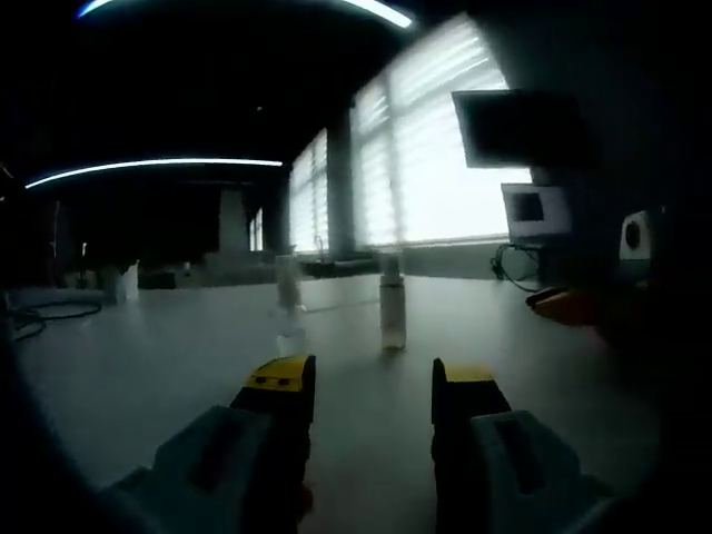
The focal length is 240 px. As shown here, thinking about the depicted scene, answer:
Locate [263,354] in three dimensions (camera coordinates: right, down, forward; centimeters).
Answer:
(-13.0, 12.7, 28.0)

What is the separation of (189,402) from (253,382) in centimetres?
14.3

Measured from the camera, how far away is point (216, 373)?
0.210m

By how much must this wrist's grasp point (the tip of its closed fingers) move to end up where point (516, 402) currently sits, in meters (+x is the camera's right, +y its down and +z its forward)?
(0.126, 0.062, 0.006)

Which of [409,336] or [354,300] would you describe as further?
[354,300]

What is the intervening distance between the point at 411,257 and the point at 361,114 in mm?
1683

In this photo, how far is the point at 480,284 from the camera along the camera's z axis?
75.3 centimetres

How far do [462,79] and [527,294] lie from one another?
1523 mm

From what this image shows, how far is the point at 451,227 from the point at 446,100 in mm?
935

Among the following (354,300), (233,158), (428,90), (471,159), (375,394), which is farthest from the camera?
(233,158)

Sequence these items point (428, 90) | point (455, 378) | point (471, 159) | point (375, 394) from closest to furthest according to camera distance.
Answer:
point (455, 378)
point (375, 394)
point (471, 159)
point (428, 90)

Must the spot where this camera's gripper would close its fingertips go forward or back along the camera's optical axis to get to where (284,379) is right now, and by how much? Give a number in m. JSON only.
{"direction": "back", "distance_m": 0.038}

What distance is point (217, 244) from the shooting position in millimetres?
4140

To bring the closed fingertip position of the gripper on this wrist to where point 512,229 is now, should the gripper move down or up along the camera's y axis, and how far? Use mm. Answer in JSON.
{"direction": "up", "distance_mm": 162}

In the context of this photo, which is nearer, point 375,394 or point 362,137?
point 375,394

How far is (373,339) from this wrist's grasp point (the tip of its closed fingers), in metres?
0.227

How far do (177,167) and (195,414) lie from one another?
14.169 ft

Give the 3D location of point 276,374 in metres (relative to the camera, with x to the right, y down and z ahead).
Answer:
(-0.037, 0.050, 0.091)

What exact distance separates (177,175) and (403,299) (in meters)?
4.689

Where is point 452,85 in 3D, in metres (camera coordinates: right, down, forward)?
(0.658, -1.247, 1.255)

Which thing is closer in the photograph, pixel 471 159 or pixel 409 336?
pixel 409 336

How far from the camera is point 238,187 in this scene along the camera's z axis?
4262 mm

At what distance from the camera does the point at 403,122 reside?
173.2cm

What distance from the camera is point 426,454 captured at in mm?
102

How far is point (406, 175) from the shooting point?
1783 millimetres

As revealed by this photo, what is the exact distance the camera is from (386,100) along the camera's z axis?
187.0 centimetres

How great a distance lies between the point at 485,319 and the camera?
367 mm
